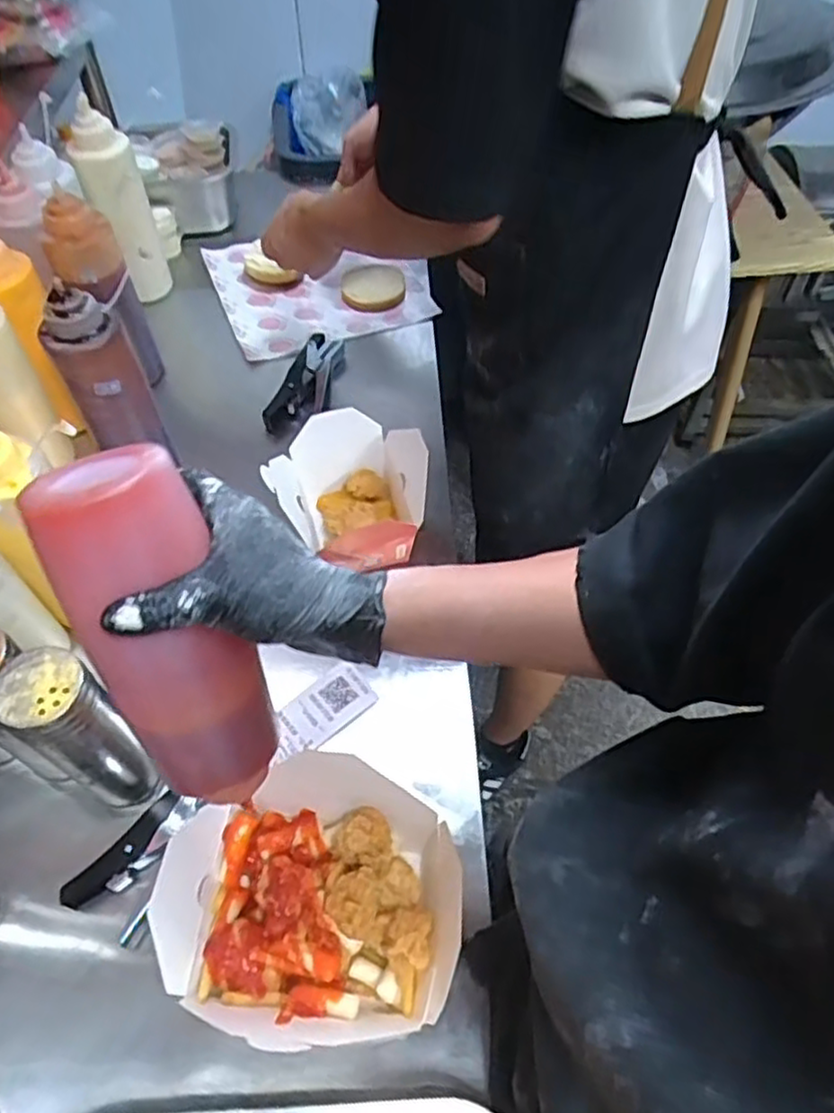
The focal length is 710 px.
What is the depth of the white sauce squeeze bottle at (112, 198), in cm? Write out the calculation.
Edge pixels: (77, 97), (162, 298)
Actual span ≈ 30.5 cm
Span in the image = √((162 - 77)² + (298 - 97)²) = 218 px
Depth = focal length · actual span / span in the image = 710 · 30.5 / 218 = 99.3 cm
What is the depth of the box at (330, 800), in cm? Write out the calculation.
Edge pixels: (149, 902), (461, 902)
Actual span ≈ 23.5 cm
Span in the image = 461 - 149 = 312 px
Depth = focal length · actual span / span in the image = 710 · 23.5 / 312 = 53.5 cm
